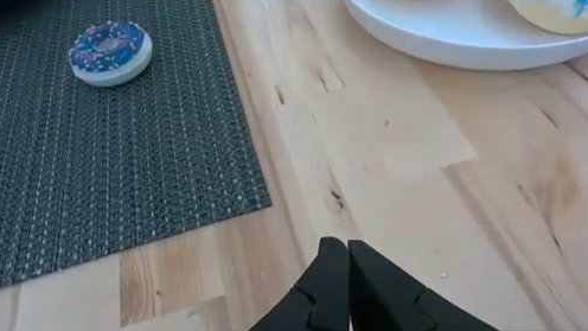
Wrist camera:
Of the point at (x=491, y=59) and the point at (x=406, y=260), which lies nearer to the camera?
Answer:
point at (x=406, y=260)
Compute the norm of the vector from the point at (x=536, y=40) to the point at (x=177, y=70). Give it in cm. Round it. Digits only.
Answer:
21
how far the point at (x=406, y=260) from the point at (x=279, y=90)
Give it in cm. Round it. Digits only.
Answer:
12
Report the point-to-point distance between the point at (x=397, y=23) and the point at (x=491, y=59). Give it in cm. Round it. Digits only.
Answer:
7
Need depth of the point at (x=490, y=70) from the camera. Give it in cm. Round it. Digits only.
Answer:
22
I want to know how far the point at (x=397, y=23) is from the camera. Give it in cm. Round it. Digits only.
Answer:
25
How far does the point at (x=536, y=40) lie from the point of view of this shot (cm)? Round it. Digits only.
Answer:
22
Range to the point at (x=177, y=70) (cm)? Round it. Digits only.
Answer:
25
